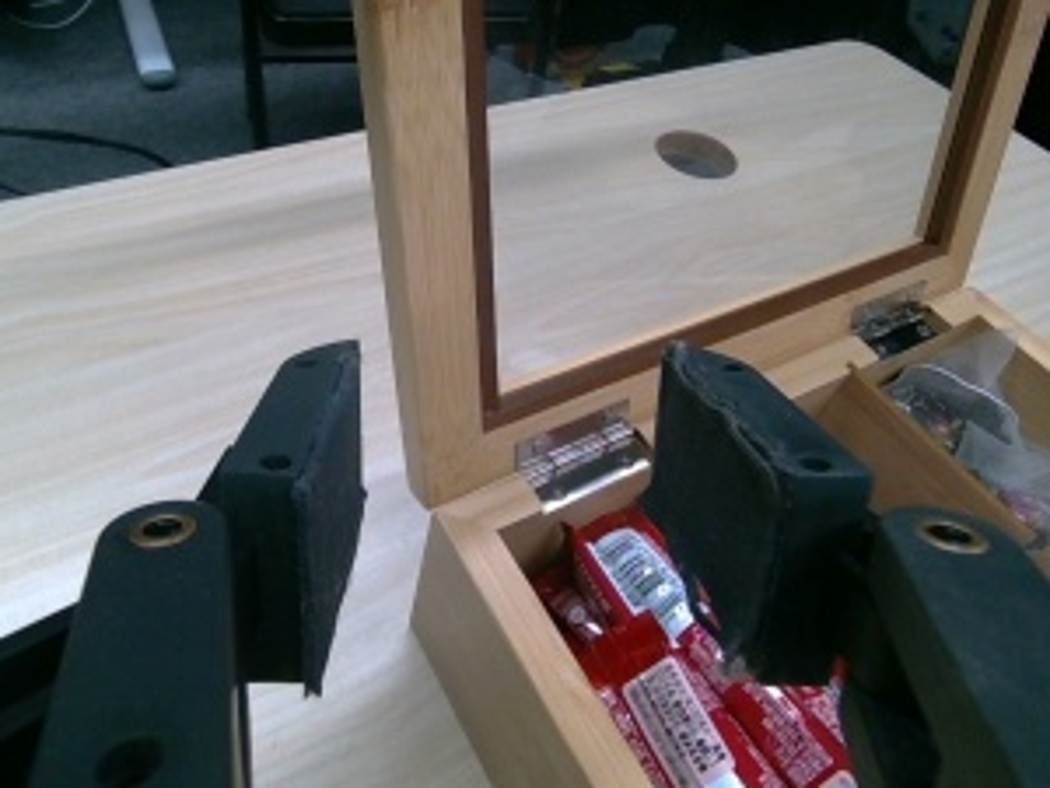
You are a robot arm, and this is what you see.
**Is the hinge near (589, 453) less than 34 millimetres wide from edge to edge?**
yes

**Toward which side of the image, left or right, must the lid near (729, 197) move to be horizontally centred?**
left

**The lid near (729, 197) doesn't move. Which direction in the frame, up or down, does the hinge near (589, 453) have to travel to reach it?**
up

